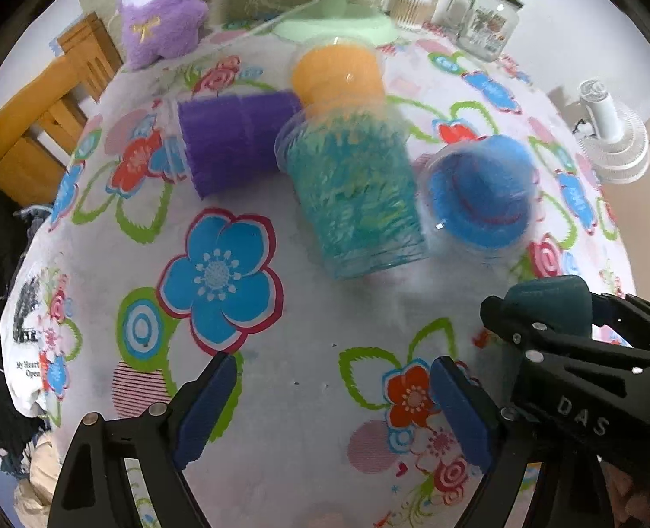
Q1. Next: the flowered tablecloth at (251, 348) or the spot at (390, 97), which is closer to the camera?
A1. flowered tablecloth at (251, 348)

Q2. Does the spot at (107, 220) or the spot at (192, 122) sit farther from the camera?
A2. spot at (107, 220)

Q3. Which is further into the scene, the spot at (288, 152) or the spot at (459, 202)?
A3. spot at (459, 202)

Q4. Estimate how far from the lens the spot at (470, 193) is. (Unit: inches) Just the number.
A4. 6.1

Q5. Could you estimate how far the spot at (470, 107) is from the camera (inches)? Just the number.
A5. 8.7

